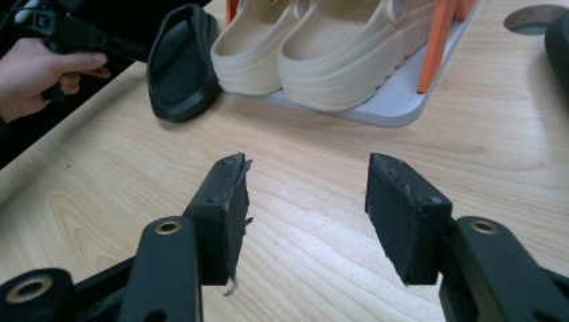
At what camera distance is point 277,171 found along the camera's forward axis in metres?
0.25

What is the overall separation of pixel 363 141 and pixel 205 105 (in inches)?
7.58

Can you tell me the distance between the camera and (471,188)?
187 millimetres

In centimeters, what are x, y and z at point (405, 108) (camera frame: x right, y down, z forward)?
(9.8, -4.3, 23.2)

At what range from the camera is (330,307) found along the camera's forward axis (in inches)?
6.74

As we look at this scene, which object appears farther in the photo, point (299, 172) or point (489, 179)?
point (299, 172)

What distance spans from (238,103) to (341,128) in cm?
13.3

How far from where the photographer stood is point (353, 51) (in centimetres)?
22.2

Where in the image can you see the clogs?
(322, 40)

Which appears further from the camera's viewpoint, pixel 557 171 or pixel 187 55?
pixel 187 55

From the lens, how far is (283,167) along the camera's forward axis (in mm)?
252

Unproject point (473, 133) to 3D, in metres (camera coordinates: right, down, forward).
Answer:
(0.139, -0.021, 0.211)

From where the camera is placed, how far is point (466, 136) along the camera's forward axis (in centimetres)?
21.2

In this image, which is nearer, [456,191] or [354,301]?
[354,301]

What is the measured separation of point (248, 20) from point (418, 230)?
32.5 cm

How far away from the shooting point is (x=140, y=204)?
28.3 cm

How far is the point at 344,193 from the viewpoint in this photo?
21.6 cm

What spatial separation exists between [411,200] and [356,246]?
123mm
